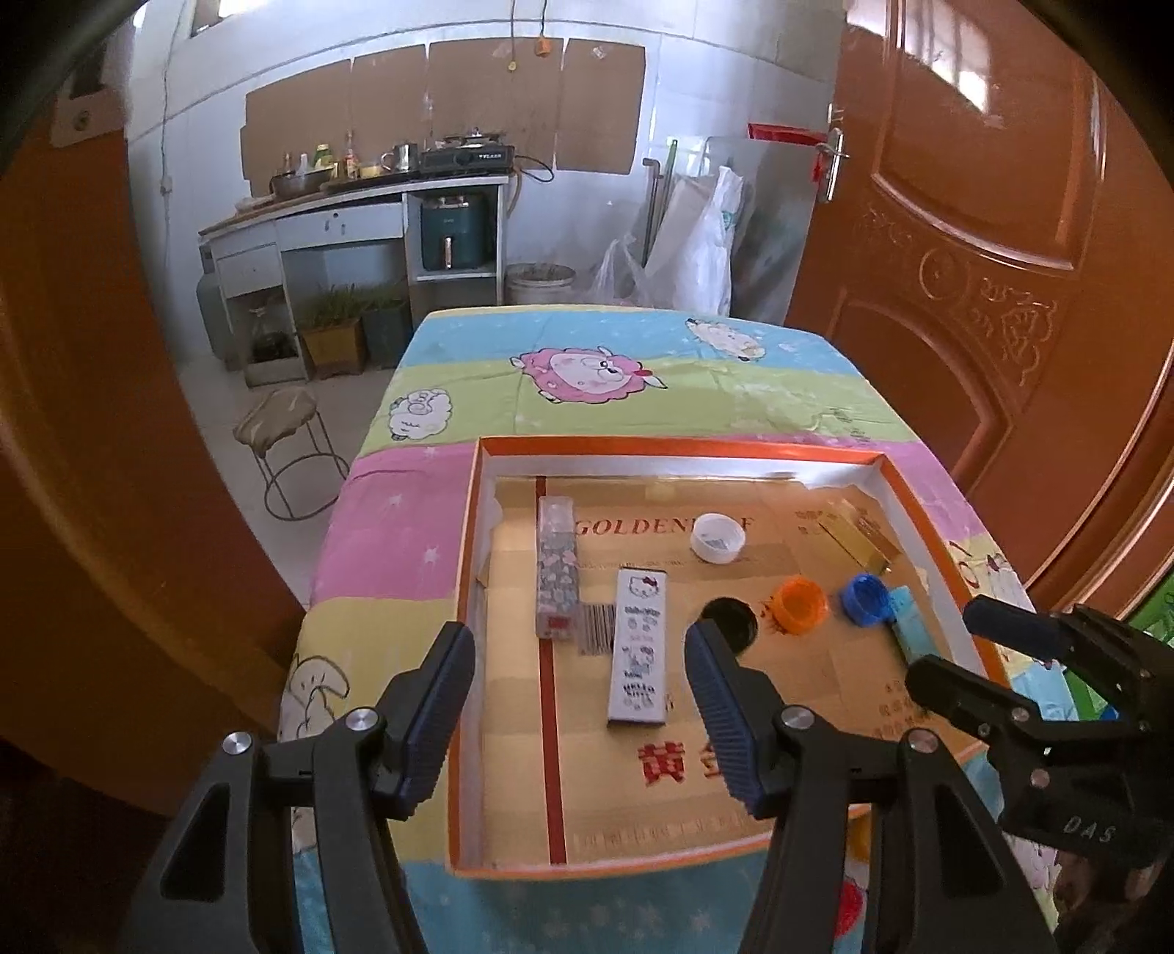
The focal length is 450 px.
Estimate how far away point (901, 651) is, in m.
0.208
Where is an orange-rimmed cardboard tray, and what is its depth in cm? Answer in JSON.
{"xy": [470, 529], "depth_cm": 22.2}
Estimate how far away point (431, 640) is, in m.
0.202
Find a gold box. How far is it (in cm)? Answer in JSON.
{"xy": [859, 533], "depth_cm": 24.5}
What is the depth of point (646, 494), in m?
0.282
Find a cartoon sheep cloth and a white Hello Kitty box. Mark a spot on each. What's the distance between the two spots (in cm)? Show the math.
Cartoon sheep cloth: pixel (588, 375), depth ~ 38.9 cm
White Hello Kitty box: pixel (640, 646), depth ~ 19.4 cm
Offset across the image ~ 18.4 cm
Depth offset = 38.9 - 19.4 = 19.5 cm
Total distance = sqrt(offset across the image**2 + depth offset**2) = sqrt(18.4**2 + 19.5**2) = 26.8 cm
